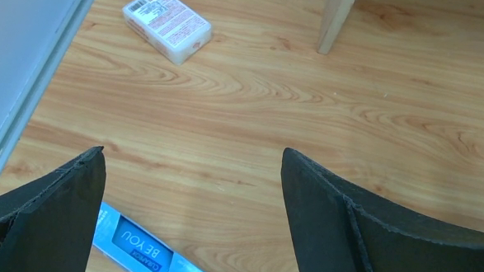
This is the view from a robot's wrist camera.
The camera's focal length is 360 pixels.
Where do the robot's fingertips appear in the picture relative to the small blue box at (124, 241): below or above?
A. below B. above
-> B.
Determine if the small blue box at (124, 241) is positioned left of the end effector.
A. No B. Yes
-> B.
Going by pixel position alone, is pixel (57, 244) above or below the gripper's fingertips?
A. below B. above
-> A.
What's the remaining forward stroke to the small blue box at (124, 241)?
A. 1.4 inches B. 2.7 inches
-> A.
